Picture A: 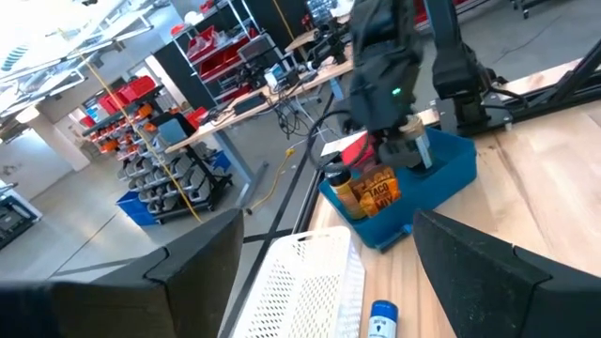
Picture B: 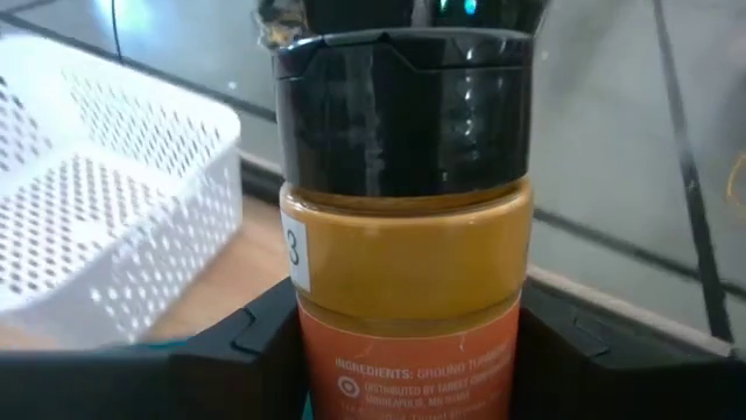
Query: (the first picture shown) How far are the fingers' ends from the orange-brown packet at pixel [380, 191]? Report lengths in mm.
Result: ~419 millimetres.
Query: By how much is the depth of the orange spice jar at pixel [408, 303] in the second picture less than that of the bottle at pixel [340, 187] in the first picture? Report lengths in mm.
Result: 460 millimetres.
